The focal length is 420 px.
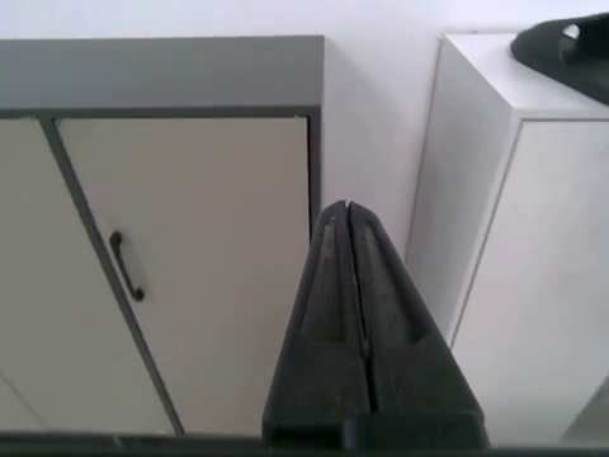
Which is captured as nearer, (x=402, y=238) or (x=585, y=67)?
(x=585, y=67)

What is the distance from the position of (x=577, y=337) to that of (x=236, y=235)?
0.46 meters

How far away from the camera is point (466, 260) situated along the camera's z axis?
18.73 inches

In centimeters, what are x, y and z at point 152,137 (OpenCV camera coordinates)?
(-14.6, -8.7, 40.7)

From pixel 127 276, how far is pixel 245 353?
19.2 centimetres

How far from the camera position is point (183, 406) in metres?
0.68

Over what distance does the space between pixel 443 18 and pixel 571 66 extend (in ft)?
0.64

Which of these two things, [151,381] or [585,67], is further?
[151,381]

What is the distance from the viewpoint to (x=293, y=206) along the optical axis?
440 millimetres

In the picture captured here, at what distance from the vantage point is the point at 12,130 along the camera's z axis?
414 millimetres

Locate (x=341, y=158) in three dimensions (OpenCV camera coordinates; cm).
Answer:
(6.0, -11.2, 67.2)

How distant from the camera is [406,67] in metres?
0.59

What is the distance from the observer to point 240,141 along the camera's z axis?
1.330 ft

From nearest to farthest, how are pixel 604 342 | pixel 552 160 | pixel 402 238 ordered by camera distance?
pixel 552 160
pixel 604 342
pixel 402 238

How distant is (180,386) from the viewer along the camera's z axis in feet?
2.10

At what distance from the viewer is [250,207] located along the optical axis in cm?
44.4

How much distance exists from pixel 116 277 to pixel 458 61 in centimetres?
49.3

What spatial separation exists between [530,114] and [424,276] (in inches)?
13.13

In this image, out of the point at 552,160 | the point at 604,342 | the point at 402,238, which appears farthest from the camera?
the point at 402,238

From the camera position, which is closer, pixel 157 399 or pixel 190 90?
pixel 190 90

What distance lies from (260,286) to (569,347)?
0.42 meters

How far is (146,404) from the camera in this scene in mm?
675

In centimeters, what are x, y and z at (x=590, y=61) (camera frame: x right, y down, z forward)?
(29.9, -17.5, 42.9)
